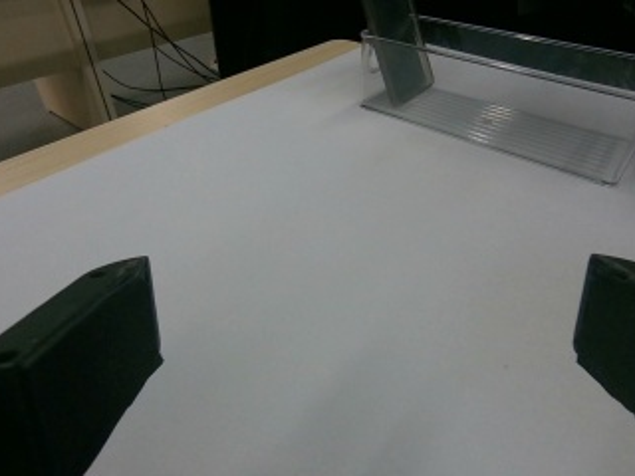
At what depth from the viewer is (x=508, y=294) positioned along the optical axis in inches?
10.12

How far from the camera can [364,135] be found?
41.0 centimetres

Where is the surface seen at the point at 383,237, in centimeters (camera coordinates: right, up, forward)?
(4.6, 0.1, 29.8)

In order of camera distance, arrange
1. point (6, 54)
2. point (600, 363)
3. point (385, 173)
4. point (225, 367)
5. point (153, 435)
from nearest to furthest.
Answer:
point (600, 363) < point (153, 435) < point (225, 367) < point (385, 173) < point (6, 54)

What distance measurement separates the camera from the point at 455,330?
0.779 feet

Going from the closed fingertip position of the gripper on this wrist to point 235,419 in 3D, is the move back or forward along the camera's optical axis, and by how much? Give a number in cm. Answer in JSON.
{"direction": "forward", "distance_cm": 8.5}

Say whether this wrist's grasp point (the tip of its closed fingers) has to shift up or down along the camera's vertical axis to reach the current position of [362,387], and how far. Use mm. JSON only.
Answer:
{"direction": "down", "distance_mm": 66}

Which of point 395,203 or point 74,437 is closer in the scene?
point 74,437

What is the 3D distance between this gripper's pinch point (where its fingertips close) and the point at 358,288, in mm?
150

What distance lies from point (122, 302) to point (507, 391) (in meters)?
0.196

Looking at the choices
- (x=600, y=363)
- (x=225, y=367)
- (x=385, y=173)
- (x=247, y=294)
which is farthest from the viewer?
(x=385, y=173)

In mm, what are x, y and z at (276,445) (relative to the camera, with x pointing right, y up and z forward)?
(-18, -91, 189)

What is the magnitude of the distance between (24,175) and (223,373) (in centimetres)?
29.9

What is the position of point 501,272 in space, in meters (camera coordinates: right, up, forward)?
(0.118, -0.022, 0.272)

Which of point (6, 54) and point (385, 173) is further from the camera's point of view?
point (6, 54)

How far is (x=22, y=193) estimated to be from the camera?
1.102ft

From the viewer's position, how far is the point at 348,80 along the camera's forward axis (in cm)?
51.9

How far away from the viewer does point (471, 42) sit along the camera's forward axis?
42.2cm

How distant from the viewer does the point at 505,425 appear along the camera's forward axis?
19.6 cm

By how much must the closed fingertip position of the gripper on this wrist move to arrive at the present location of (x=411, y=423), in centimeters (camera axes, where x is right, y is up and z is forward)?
(3.0, -7.8, 8.4)

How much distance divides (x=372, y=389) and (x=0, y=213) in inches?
11.45

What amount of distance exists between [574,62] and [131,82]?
6.824 feet

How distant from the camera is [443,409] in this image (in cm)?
20.2

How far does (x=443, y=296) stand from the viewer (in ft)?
0.840

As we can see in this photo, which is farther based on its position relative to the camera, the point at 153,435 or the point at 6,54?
the point at 6,54

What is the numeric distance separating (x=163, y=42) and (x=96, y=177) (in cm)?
149.3

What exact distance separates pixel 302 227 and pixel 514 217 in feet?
0.518
